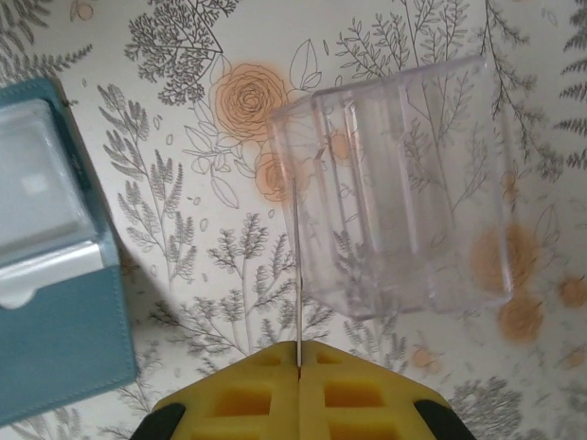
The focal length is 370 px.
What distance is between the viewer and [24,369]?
0.558 ft

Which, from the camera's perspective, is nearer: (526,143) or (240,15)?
(240,15)

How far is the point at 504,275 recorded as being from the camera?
0.22 metres

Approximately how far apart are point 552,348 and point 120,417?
0.881 feet

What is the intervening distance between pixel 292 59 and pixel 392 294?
143mm

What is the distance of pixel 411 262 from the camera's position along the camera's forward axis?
8.50 inches

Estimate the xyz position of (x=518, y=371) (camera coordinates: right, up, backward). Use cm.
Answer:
(14.4, -9.7, -23.5)

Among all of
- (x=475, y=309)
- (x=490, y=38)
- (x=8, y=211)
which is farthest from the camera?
(x=475, y=309)

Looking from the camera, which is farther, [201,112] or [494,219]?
[494,219]

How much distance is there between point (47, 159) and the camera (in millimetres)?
176

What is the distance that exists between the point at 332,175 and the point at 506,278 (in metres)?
0.13

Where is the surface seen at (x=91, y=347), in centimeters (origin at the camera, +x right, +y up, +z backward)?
(-9.5, -6.0, -17.2)

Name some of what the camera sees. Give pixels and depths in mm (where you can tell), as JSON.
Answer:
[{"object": "clear plastic box", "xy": [404, 201]}, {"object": "card holder", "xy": [54, 343], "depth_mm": 174}, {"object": "floral table", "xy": [177, 87], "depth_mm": 188}, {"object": "credit card", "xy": [296, 257], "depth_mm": 208}]

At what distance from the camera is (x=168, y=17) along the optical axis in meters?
0.18

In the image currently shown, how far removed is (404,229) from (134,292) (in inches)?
6.09

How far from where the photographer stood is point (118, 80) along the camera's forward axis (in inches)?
7.27

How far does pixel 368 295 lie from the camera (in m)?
0.22

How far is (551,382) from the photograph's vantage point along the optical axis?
239 mm
